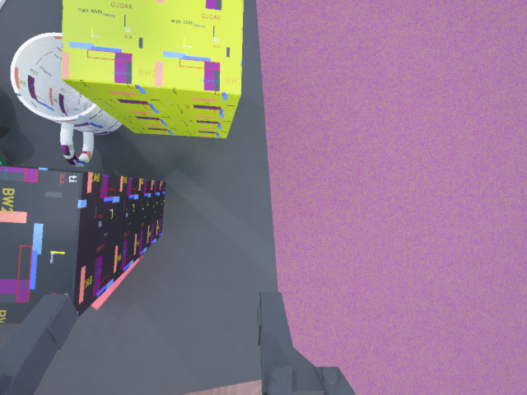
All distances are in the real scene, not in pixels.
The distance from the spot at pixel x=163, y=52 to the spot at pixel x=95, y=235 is 12.3 cm.
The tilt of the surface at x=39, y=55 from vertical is 1 deg.
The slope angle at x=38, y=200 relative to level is 0 deg.
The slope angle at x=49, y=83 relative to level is 88 deg.
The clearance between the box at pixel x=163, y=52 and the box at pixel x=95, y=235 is 5.6 cm.
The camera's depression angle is 80 deg.
